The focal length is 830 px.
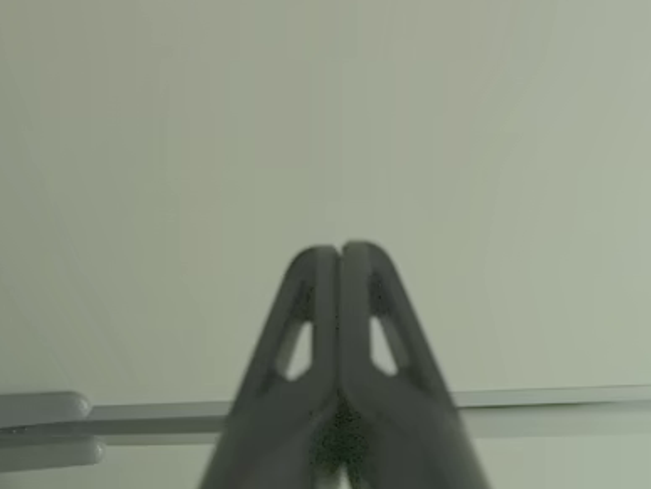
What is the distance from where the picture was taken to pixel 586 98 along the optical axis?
69.9cm

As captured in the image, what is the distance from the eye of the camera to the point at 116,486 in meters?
1.04

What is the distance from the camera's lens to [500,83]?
0.69 meters

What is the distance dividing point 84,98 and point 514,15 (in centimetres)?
37.1

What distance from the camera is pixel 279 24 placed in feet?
2.19

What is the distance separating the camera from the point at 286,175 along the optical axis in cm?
75.6

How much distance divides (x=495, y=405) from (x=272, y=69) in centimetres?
47.6

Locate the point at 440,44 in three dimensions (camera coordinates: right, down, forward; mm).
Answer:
(97, -168, 675)

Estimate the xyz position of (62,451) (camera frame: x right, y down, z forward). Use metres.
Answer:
(-0.308, 0.243, 0.990)

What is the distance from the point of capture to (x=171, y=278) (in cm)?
83.3

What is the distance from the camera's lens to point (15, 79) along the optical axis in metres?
0.70

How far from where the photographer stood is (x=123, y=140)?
0.74 m

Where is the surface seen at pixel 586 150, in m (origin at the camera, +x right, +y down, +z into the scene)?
(0.238, -0.086, 0.731)

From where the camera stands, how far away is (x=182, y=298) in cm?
85.0
